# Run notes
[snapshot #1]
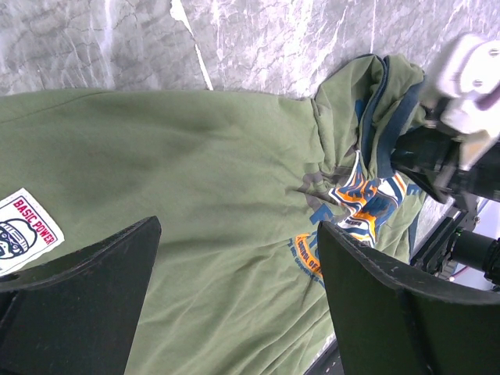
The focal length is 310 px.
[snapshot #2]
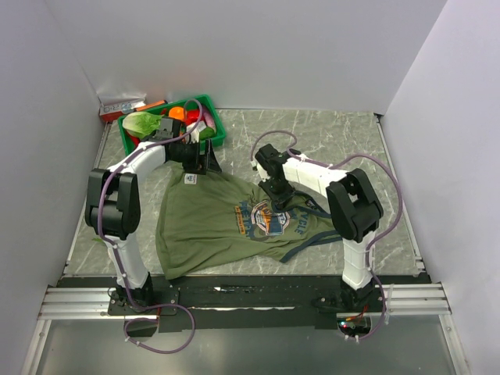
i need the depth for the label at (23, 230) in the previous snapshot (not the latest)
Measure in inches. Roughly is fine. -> About 6 in
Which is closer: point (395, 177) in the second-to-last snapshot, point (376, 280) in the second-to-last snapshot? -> Point (376, 280) in the second-to-last snapshot
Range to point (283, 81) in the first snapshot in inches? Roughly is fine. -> About 10 in
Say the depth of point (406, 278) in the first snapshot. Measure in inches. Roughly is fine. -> About 3 in
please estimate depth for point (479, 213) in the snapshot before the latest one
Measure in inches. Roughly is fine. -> About 26 in
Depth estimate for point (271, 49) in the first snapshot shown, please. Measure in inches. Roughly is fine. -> About 9 in
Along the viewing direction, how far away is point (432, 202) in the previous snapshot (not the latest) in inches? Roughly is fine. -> About 20 in
